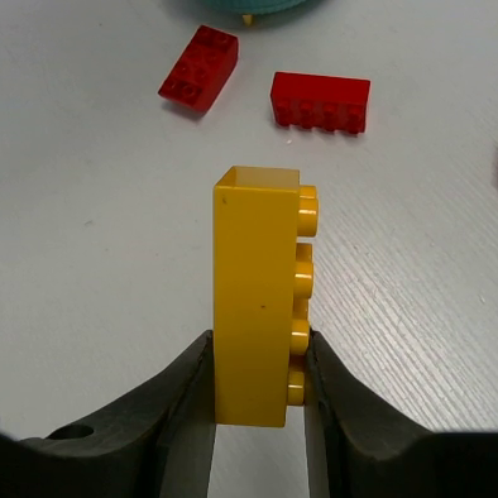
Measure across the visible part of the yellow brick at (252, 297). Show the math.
True size ≈ 2.4 cm
Endpoints: (214, 297), (311, 297)
Size in pixels = 311 - 214 = 97 px
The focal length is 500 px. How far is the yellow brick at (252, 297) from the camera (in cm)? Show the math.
Depth = focal length * true size / size in pixels = 500 * 2.4 / 97 = 12.4 cm
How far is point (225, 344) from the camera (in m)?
0.124
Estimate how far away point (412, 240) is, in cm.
31.7
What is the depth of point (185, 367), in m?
0.112
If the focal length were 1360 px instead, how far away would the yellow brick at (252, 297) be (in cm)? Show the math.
Depth = focal length * true size / size in pixels = 1360 * 2.4 / 97 = 33.6 cm
